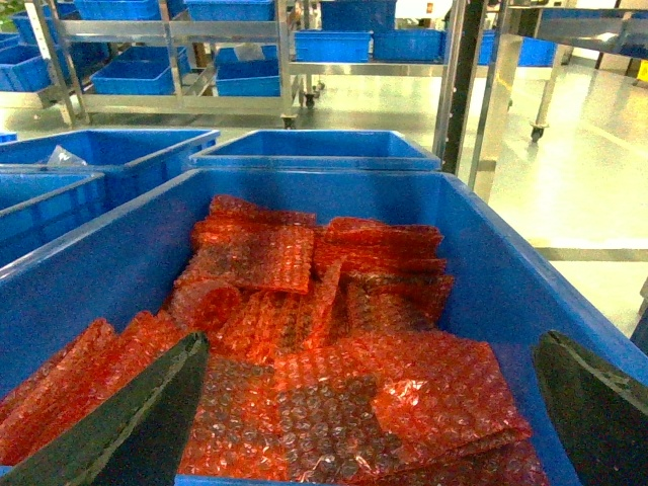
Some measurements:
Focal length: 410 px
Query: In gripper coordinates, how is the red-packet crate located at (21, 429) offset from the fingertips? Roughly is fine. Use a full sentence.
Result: The hand-frame displacement from the fingertips to the red-packet crate located at (21, 429) is 0.17 m to the left, 0.12 m down and 0.06 m forward.
